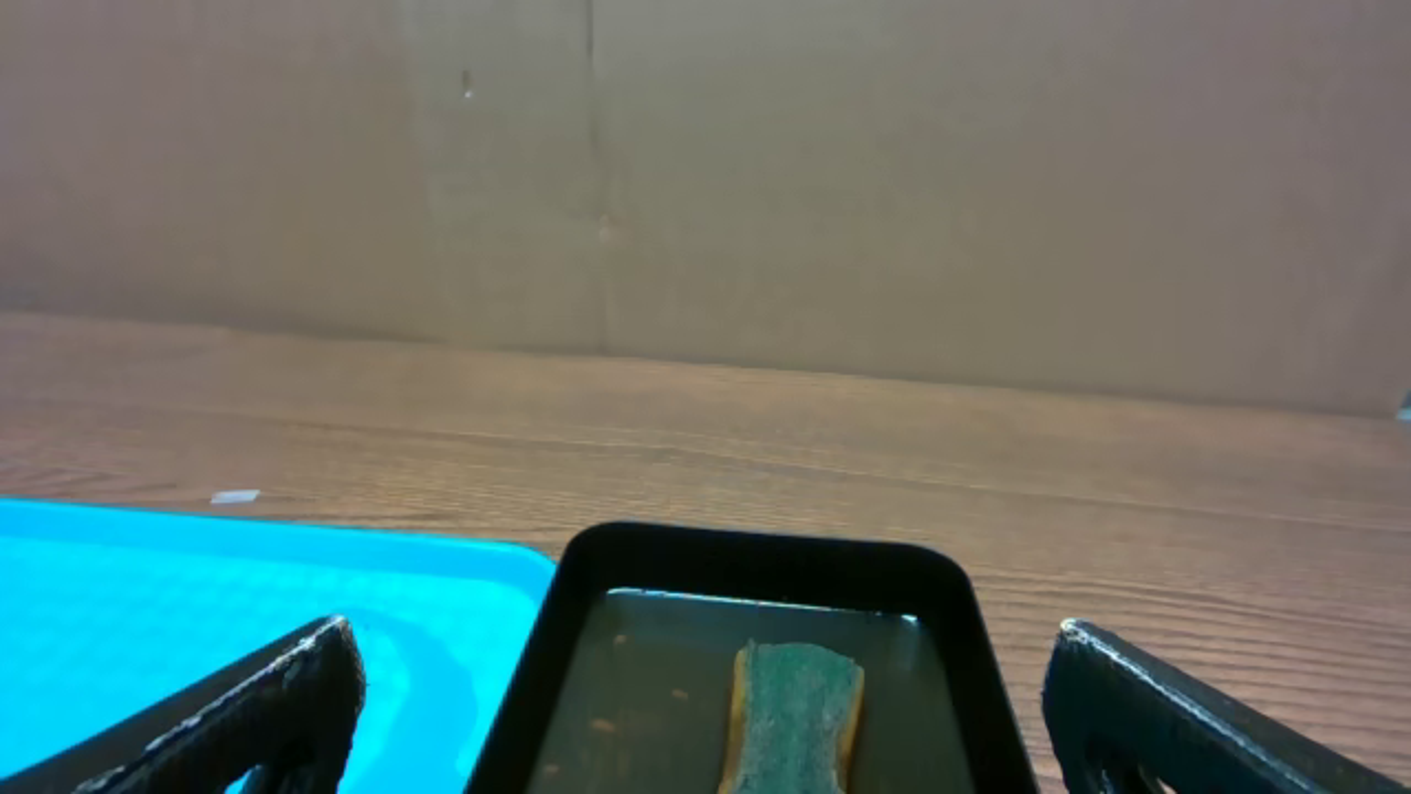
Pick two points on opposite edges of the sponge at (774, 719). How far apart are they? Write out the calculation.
Actual size ≈ 4.6 cm
Opposite edges: (730, 714), (855, 729)
Size in the image = √((855 - 730)² + (729 - 714)²) = 126 px
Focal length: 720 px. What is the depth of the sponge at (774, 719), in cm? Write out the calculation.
Depth = focal length · actual size / size in the image = 720 · 4.6 / 126 = 26.3 cm
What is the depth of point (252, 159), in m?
0.618
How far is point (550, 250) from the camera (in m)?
0.618
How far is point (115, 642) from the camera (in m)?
0.328
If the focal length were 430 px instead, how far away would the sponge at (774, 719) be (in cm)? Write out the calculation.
Depth = focal length · actual size / size in the image = 430 · 4.6 / 126 = 15.7 cm
